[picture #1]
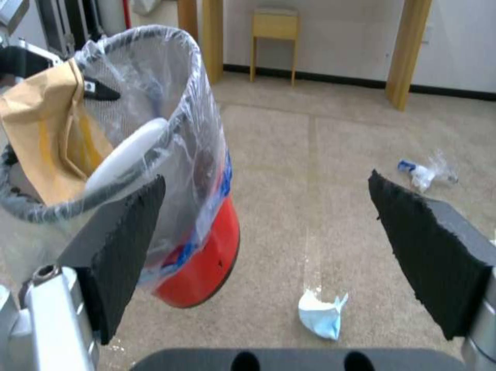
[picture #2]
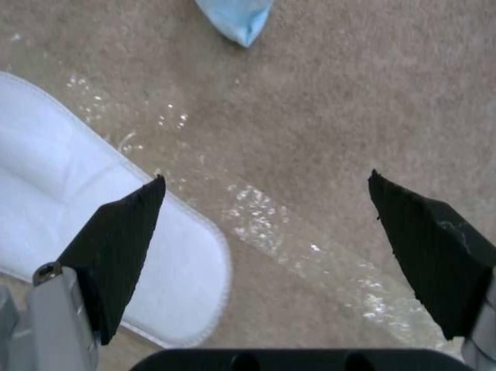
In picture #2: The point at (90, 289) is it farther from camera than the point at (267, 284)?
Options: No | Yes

No

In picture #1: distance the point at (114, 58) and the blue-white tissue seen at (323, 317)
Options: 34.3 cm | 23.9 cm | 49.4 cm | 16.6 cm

49.4 cm

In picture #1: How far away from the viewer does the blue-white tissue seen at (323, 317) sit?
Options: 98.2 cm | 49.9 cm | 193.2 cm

49.9 cm

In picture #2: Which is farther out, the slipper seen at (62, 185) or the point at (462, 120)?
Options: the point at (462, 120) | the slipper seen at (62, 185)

the point at (462, 120)

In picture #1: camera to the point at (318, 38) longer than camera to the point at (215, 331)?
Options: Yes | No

Yes

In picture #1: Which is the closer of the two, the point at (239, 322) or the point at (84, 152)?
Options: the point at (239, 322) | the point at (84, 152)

the point at (84, 152)

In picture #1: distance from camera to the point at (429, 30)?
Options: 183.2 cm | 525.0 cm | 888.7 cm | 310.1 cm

183.2 cm

